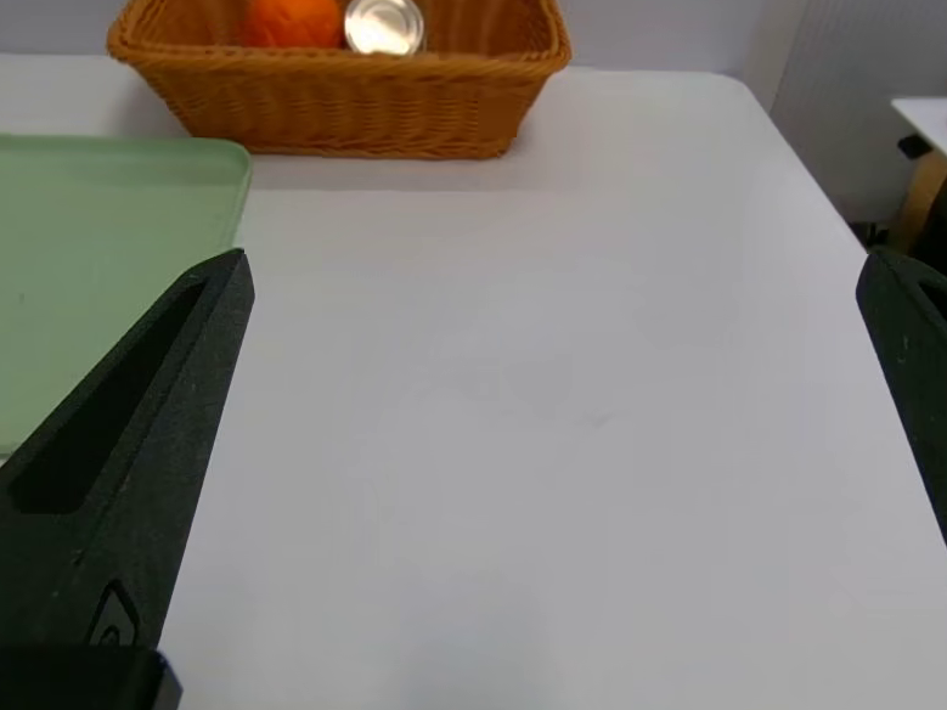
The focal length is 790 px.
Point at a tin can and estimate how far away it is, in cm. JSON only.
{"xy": [383, 18], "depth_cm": 58.6}
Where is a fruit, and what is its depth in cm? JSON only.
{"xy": [291, 15], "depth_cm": 55.9}
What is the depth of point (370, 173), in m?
0.528
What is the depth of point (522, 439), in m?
0.368
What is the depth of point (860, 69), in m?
1.497
